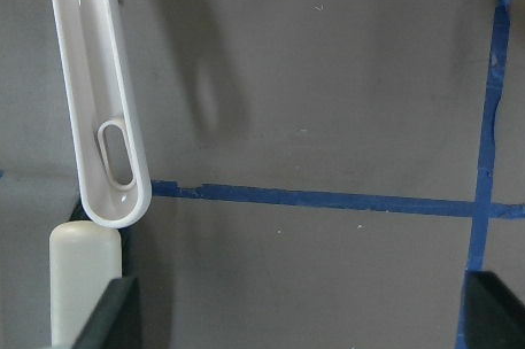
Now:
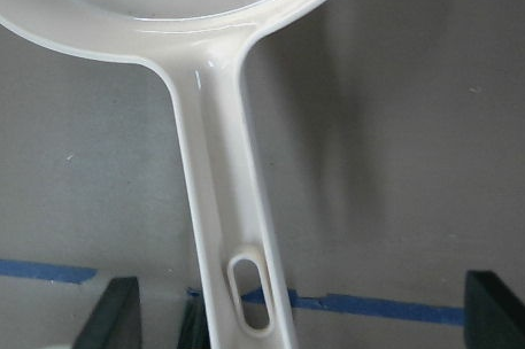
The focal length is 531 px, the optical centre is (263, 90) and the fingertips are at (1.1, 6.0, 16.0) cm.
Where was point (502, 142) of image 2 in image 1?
[341, 51]
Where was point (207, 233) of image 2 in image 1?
[80, 105]
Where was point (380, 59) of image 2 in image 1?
out of view
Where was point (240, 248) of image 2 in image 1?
[109, 118]
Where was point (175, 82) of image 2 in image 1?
out of view
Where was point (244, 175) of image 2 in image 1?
[109, 57]
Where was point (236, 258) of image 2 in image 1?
[104, 124]
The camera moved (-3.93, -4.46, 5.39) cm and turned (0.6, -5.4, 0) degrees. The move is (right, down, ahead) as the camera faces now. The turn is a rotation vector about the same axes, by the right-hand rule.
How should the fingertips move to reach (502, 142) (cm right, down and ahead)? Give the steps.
Same point in image 1: (341, 51)
Lens distortion: small
With the camera's turn undone = (341, 51) rotated by (-0.6, 5.4, 0) degrees = (393, 56)
Shift in x = 393 - 502 = -109 px
Pixels from centre = 393 - 263 = 130 px
Depth = (focal length * move right - pixels from centre * move ahead) / shift = (531 * (-3.93) - 130 * 5.39) / (-109) = (-2086.83 - 700.7) / (-109) = -2787.53 / (-109) = 25.6 cm
Right of the camera = (x - centre x) * depth / focal length = (502 - 263) * 25.6 / 531 = 11.5 cm
Down from the camera = (y - centre y) * depth / focal length = (142 - 90) * 25.6 / 531 = 2.5 cm
From the fingertips = (right, down, depth) - fingertips = (11.5, 2.5, 25.6) - (1.1, 6.0, 16.0) = (10.4, -3.5, 9.6) cm
Would closing now pinch that exact spot? no
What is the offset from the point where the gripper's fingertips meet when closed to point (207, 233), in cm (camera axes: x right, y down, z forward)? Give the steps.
Same point in image 1: (80, 105)
Lens distortion: small
With the camera's turn undone = (80, 105) rotated by (-0.6, 5.4, 0) degrees = (134, 110)
Shift in y = 110 - 233 = -123 px
Pixels from centre = 110 - 90 = 20 px
Depth = (focal length * move down - pixels from centre * move ahead) / shift = (531 * (-4.46) - 20 * 5.39) / (-123) = (-2368.26 - 107.8) / (-123) = -2476.06 / (-123) = 20.1 cm
Right of the camera = (x - centre x) * depth / focal length = (207 - 263) * 20.1 / 531 = -2.1 cm
Down from the camera = (y - centre y) * depth / focal length = (233 - 90) * 20.1 / 531 = 5.4 cm
From the fingertips = (right, down, depth) - fingertips = (-2.1, 5.4, 20.1) - (1.1, 6.0, 16.0) = (-3.2, -0.6, 4.1) cm
Would closing now pinch that exact spot? no
